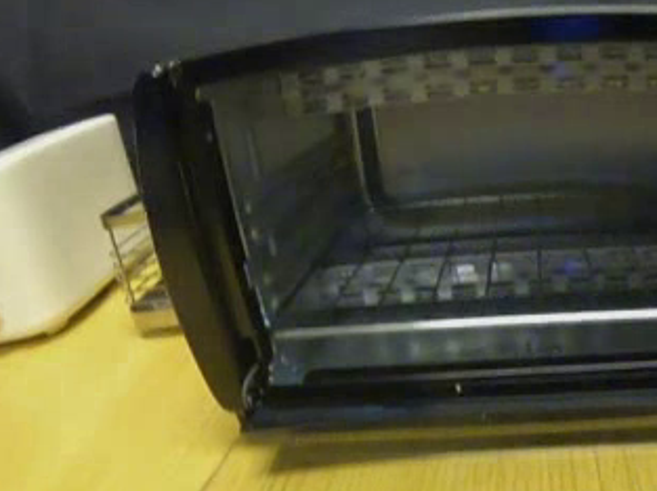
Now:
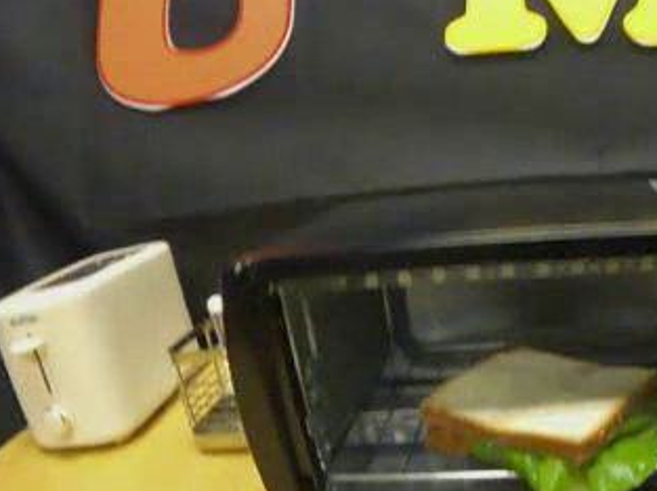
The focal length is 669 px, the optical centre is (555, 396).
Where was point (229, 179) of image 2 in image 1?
[185, 46]
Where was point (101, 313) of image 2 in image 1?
[30, 186]
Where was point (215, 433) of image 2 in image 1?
[152, 310]
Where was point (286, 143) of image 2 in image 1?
[249, 7]
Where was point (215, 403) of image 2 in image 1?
[156, 282]
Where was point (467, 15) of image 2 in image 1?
out of view
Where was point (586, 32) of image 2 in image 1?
out of view
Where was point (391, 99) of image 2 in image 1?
out of view
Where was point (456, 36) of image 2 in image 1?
out of view
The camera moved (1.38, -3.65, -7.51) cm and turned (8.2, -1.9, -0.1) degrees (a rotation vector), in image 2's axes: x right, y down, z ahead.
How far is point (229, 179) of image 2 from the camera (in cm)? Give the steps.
In image 1: (185, 46)
Lens distortion: too large to triangulate
Depth: about 60.0 cm
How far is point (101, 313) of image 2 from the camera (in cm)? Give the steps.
In image 1: (30, 186)
Lens distortion: too large to triangulate
Depth: about 43.3 cm
